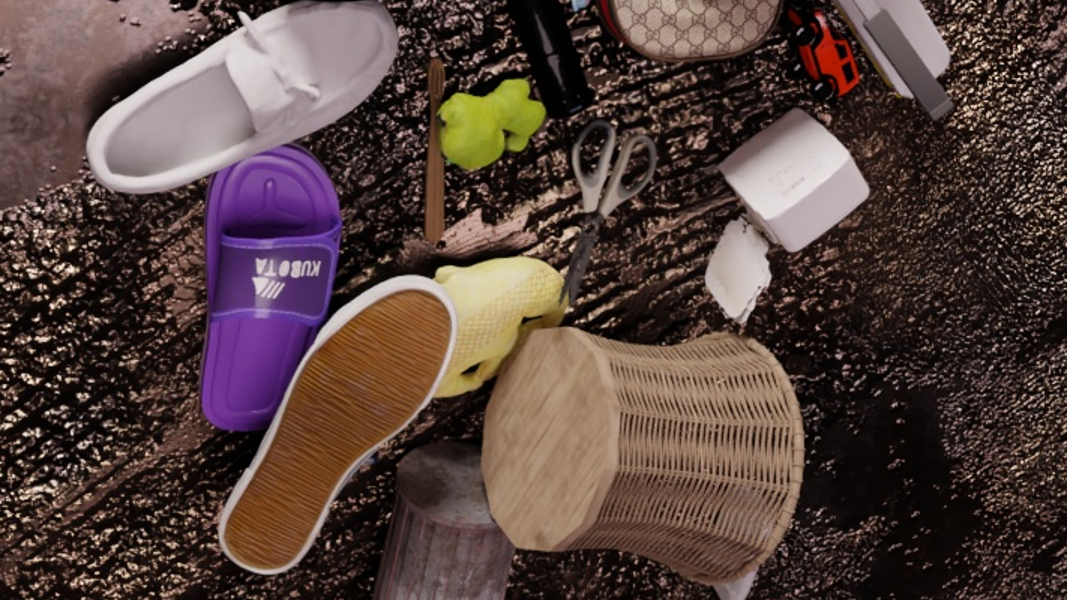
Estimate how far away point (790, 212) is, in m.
1.176
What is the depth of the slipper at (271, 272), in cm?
110.3
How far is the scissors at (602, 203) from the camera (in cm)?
119.1
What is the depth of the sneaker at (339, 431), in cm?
116.1
